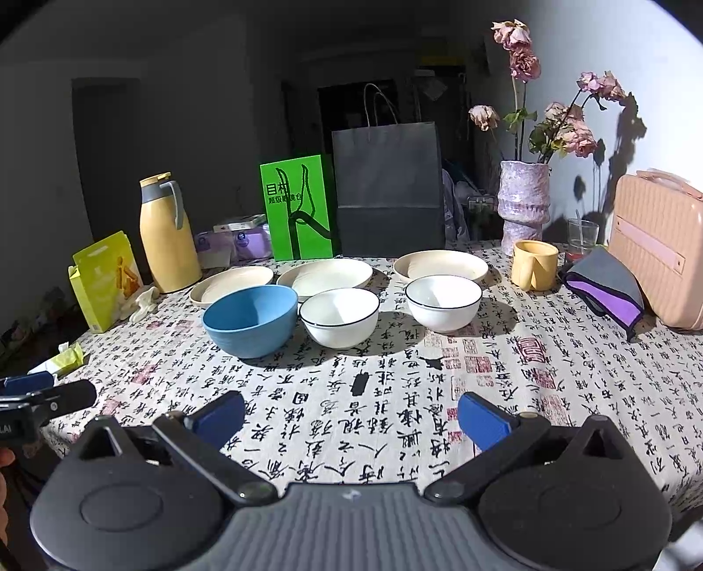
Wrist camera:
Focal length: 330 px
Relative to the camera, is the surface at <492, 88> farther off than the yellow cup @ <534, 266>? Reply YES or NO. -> YES
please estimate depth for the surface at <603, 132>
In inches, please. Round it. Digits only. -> 27
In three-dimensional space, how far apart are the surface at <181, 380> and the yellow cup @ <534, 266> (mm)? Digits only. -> 655
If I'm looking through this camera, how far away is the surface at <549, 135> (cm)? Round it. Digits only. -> 57
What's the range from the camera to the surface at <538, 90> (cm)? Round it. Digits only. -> 111
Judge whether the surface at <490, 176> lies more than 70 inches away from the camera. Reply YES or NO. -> YES
